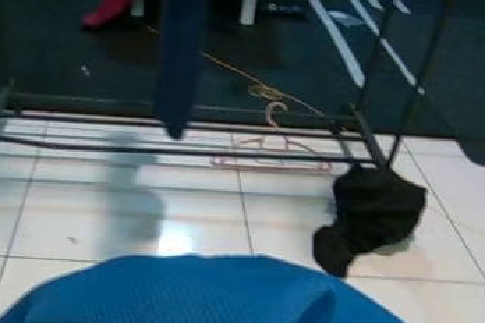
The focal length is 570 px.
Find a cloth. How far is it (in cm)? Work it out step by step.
Position in the image: (390, 195)
Endpoints: (354, 258), (389, 170)
Span in the image = √((389 - 354)² + (258 - 170)²) = 95 px
True span ≈ 22.1 cm
Distance from the camera = focal length × true span / span in the image = 570 × 22.1 / 95 = 132.6 cm
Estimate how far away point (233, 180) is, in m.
1.45
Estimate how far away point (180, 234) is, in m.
1.28
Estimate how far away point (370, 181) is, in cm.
127.6
